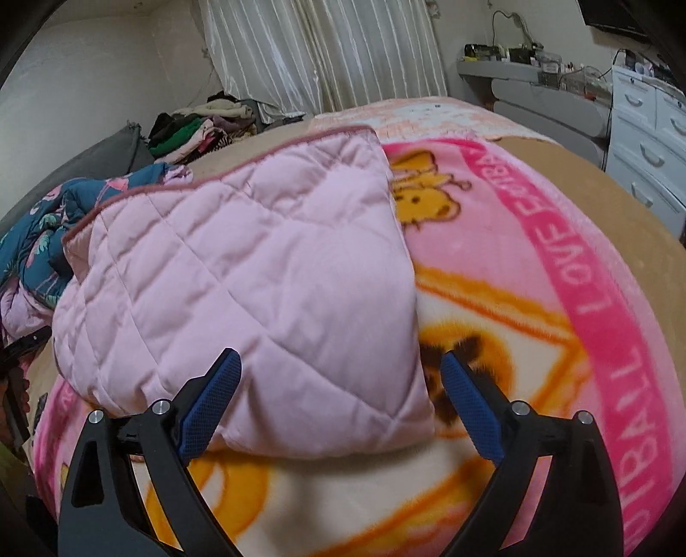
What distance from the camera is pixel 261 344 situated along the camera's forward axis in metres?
0.126

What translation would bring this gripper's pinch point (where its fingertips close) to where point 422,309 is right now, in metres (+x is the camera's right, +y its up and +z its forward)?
(0.068, 0.013, 0.085)

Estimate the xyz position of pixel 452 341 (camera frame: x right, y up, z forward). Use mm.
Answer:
(85, -46, 184)

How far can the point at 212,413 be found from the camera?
0.078 m

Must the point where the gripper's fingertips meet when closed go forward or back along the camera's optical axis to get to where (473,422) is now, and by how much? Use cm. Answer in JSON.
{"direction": "back", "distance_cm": 5.5}

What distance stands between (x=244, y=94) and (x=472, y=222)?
2670mm

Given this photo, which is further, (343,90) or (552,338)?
(343,90)

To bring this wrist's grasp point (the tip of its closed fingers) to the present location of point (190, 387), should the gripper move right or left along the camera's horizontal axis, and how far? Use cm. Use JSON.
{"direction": "left", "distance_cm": 5.5}

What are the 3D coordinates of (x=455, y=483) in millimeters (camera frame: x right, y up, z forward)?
(71, -124, 114)

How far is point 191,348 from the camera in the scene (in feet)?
0.425

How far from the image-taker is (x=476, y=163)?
14.40 inches

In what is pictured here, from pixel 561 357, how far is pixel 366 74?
8.690 ft

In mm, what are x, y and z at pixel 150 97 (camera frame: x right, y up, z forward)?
(-1905, 1843, 1599)

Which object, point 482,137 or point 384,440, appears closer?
point 384,440

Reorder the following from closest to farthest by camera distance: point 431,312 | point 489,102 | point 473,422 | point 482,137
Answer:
point 473,422 → point 431,312 → point 482,137 → point 489,102

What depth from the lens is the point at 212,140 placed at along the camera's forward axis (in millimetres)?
1633

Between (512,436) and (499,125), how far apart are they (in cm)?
81.7

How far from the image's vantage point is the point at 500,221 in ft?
0.872

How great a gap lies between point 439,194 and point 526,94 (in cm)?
162.5

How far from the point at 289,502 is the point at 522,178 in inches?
18.67

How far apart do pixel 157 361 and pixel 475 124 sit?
0.848 m

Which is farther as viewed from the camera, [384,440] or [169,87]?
[169,87]

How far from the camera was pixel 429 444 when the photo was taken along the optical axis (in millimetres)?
139

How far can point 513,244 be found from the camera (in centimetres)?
23.5

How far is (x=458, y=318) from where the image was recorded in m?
0.197

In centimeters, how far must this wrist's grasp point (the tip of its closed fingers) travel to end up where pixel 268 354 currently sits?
3.7

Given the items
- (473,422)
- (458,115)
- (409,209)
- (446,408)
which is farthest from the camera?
(458,115)
